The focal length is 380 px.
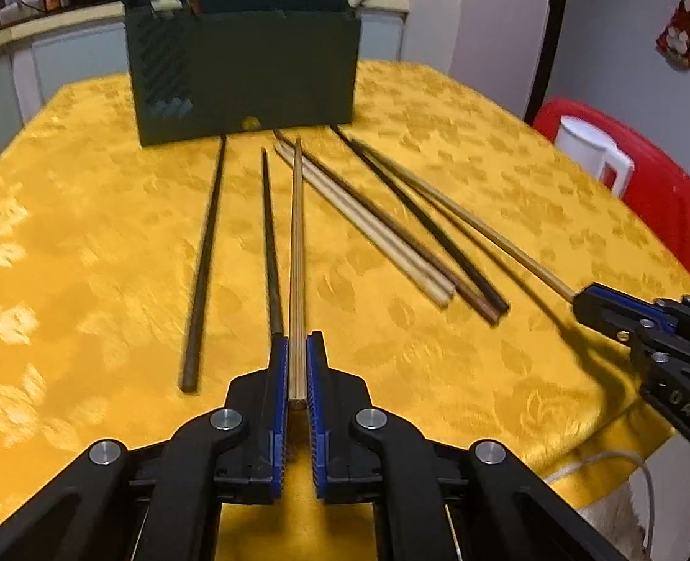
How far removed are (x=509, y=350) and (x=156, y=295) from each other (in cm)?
18.8

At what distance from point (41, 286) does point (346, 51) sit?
12.29 inches

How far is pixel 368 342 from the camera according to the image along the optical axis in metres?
0.183

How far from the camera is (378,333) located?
0.613 ft

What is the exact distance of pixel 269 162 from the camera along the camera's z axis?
0.294 m

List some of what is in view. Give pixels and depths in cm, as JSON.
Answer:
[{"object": "dark box", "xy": [243, 76], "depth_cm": 28.7}, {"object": "tabletop", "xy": [45, 238], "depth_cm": 19.8}]

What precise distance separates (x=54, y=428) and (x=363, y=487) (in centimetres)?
13.9

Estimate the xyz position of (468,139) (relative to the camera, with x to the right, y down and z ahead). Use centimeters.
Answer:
(14.0, -15.1, 38.8)

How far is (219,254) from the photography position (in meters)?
0.211

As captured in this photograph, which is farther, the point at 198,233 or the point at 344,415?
the point at 198,233

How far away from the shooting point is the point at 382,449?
71mm

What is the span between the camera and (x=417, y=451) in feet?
0.228

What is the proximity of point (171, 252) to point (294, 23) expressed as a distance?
0.219 metres

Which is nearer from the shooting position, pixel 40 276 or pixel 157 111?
pixel 40 276

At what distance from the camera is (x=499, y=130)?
1.414ft

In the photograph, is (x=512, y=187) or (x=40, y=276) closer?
(x=40, y=276)

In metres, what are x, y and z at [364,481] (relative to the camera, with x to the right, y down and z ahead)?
(0.005, 0.038, 0.065)

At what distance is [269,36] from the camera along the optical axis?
269 mm
